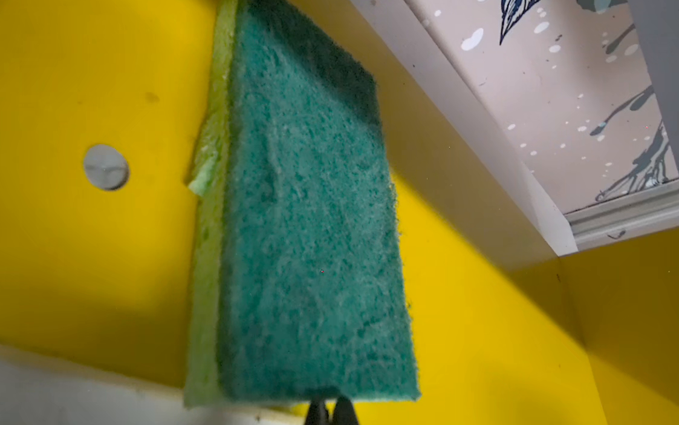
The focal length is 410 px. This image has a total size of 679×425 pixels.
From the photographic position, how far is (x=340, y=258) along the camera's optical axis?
0.116 m

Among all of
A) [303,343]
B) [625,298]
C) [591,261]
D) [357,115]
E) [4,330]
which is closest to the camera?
[4,330]

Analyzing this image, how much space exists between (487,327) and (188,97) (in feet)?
0.661

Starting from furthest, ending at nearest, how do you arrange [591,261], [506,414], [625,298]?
[591,261] → [625,298] → [506,414]

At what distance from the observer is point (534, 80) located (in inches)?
19.74

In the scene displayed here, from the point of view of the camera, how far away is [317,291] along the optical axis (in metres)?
0.105

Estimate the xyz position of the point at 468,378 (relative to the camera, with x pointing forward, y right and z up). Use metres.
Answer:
(0.204, 0.061, -0.073)

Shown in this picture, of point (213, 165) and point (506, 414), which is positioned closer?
point (213, 165)

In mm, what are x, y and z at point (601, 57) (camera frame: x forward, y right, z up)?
(479, 309, 172)

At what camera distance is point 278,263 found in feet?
0.322

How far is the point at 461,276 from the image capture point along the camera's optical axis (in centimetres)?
23.4

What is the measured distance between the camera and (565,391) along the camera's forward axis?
315 mm

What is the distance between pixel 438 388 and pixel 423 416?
1.8cm

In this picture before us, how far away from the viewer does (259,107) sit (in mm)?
109

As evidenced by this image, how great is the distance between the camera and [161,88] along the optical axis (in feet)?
0.350

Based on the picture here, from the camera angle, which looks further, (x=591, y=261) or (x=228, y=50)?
(x=591, y=261)

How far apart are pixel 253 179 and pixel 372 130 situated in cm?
7.0

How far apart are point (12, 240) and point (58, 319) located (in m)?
0.017

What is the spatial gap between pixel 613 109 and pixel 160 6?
60.6cm

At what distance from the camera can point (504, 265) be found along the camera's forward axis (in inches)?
12.00

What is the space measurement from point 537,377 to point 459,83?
266 mm

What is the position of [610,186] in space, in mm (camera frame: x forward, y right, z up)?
(689, 448, 44)

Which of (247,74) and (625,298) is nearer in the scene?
(247,74)
